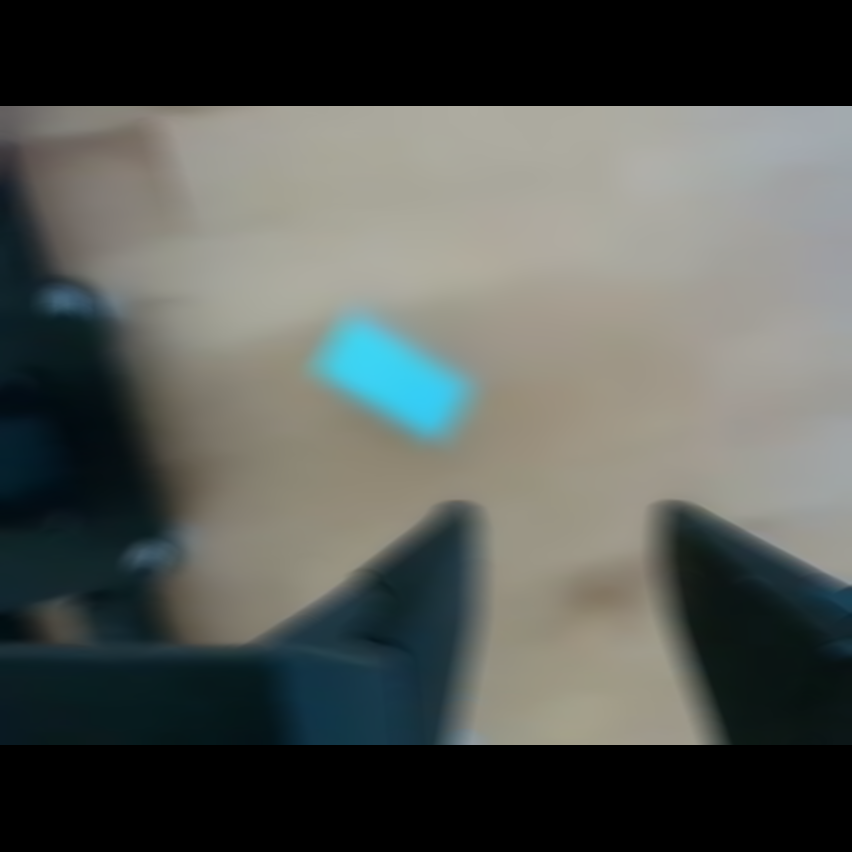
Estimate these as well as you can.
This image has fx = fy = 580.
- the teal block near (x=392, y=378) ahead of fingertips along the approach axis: 15.0 cm
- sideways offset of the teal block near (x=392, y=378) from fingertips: left by 6.1 cm
